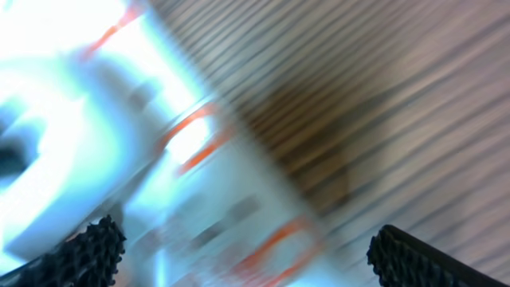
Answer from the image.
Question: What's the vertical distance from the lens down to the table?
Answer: The camera is 115 mm above the table.

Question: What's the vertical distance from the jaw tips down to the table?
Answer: To bring its tips level with the table, the hand must descend 27 mm.

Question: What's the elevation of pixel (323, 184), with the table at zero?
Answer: Relative to the table, the height of pixel (323, 184) is 0 mm.

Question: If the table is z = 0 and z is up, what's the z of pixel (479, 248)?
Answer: Pixel (479, 248) is 0 mm above the table.

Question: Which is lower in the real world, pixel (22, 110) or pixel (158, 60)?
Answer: Of pixel (22, 110) and pixel (158, 60), pixel (158, 60) is lower.

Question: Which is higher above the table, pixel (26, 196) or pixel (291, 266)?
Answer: The one that's higher is pixel (26, 196).

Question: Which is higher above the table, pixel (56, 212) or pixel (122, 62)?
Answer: Of pixel (56, 212) and pixel (122, 62), pixel (56, 212) is higher.

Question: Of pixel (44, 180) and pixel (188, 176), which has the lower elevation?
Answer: The one that's lower is pixel (188, 176).

